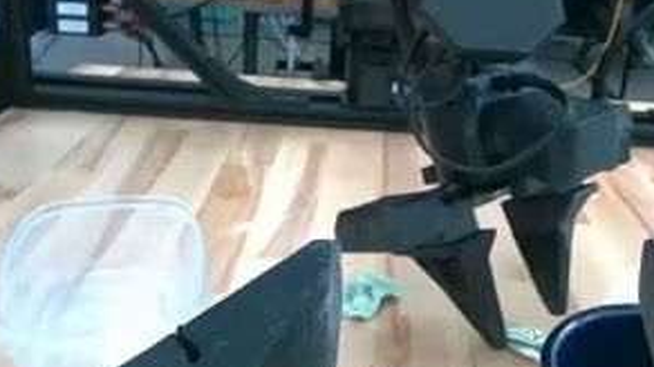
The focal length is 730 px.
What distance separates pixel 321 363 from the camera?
9.2 centimetres

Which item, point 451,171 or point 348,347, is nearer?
point 451,171

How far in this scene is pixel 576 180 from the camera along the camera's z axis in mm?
358

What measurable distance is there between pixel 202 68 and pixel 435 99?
16.87 inches

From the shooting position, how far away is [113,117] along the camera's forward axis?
2.437 feet

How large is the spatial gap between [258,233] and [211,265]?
2.04 inches

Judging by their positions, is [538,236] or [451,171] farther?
[538,236]

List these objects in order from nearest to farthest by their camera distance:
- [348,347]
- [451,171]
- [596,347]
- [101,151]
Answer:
[596,347], [451,171], [348,347], [101,151]

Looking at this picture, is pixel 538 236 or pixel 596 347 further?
pixel 538 236

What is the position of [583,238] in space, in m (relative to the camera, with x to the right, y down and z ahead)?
(0.195, 0.042, 0.532)

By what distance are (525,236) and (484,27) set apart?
0.554ft

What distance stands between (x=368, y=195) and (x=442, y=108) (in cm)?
24.2

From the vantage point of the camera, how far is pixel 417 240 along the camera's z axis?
33.9cm

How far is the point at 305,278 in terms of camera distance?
9.2cm

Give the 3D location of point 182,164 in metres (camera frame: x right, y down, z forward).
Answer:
(-0.119, -0.017, 0.643)

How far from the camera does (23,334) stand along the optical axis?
34.9 cm

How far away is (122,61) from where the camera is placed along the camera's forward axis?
2.860 ft

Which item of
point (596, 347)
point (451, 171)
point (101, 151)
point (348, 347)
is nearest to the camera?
point (596, 347)

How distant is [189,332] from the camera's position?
0.077 meters

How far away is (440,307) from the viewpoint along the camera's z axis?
1.449 ft

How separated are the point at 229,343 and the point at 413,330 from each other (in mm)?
357

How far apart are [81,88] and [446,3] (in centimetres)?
55.8

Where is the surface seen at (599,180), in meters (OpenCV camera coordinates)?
(0.252, -0.003, 0.644)
